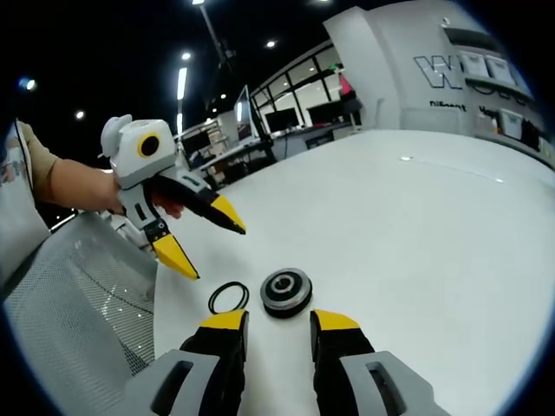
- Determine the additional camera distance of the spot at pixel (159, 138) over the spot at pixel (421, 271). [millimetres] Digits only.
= 28
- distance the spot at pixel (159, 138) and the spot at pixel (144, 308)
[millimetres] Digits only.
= 308
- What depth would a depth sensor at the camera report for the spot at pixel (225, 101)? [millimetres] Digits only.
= 3810
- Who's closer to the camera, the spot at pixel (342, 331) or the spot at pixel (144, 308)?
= spot at pixel (342, 331)
